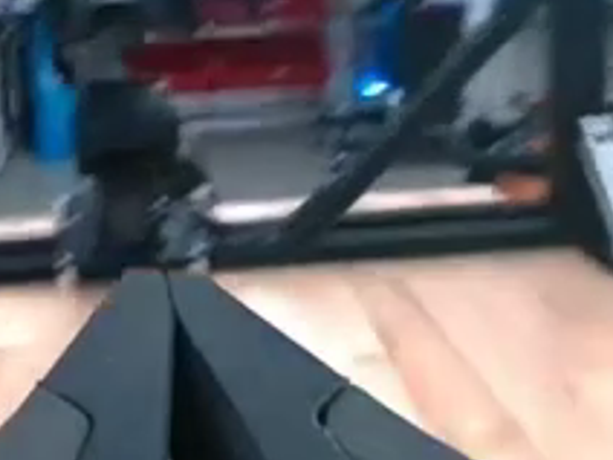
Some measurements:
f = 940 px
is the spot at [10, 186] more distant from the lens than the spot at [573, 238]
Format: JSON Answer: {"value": true}
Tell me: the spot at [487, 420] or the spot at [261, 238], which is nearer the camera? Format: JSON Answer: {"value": "spot at [487, 420]"}
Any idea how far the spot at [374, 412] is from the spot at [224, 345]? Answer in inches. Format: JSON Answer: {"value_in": 0.6}
